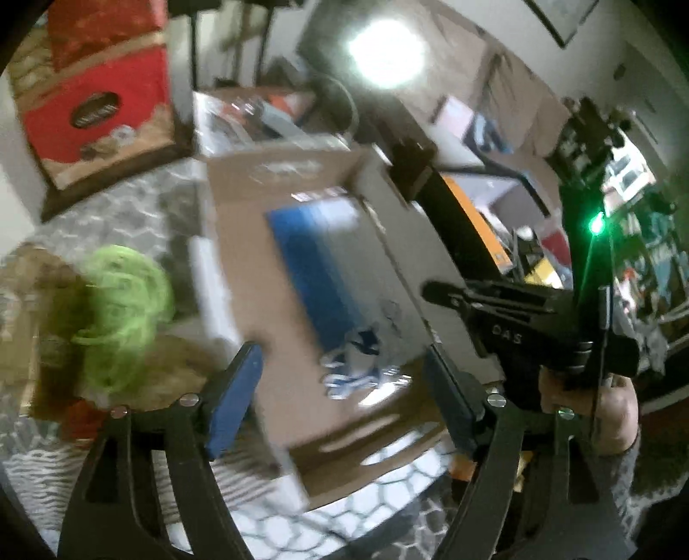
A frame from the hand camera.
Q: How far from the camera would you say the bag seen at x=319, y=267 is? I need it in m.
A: 0.230 metres
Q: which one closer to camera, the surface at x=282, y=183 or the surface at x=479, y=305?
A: the surface at x=479, y=305
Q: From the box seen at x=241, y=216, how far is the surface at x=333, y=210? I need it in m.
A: 0.091 metres
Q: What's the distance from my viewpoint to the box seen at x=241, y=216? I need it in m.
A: 0.231 metres
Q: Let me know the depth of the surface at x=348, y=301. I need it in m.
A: 0.224 metres
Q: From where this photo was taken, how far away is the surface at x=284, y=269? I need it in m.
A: 0.221 metres
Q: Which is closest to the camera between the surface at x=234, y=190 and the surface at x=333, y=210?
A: the surface at x=234, y=190
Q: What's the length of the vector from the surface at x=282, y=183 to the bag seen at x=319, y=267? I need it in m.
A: 0.092 metres
